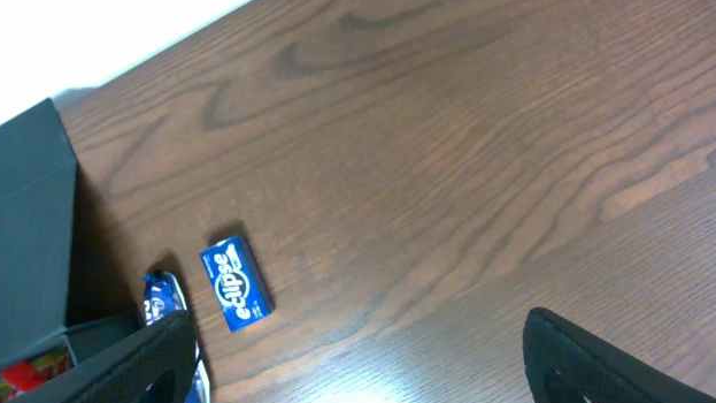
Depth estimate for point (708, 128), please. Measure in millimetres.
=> 327 mm.
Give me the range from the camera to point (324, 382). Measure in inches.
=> 13.2 in.
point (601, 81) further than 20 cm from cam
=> Yes.
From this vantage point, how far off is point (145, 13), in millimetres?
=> 364 mm.
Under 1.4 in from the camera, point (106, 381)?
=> No.
